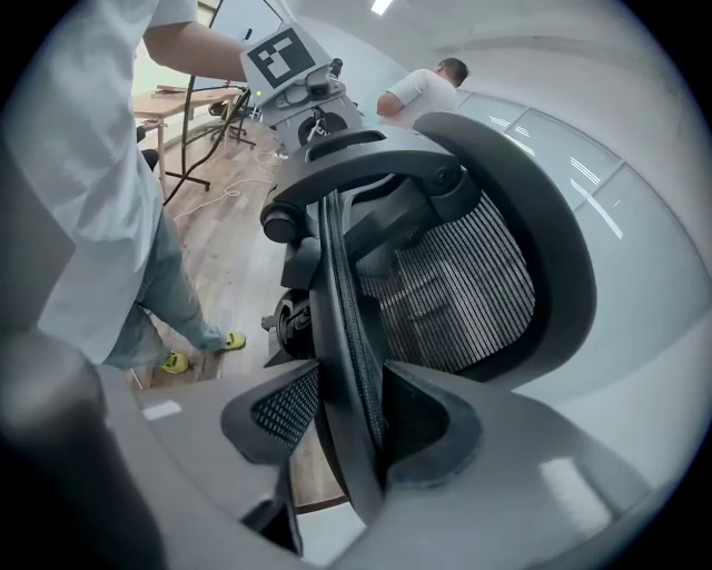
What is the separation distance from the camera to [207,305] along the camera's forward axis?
0.782 metres

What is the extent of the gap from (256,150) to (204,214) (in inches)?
59.26

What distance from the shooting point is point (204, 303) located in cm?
77.6

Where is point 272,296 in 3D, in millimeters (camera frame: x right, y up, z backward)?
(-549, -92, -1044)

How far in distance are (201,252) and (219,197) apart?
2.050 ft

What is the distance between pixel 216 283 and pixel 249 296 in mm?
231

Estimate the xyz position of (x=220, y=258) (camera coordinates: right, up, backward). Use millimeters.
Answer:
(-905, 162, -954)

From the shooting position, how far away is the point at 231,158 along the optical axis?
145.7 cm

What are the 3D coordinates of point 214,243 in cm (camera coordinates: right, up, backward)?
(-99.4, 27.9, -96.9)

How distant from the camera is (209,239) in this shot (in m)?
0.958

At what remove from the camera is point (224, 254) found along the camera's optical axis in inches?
38.64

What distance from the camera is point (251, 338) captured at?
84.7 centimetres

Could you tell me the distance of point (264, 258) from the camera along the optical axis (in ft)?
3.755

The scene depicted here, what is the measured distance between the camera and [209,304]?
792mm

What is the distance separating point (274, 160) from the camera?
1.849 metres
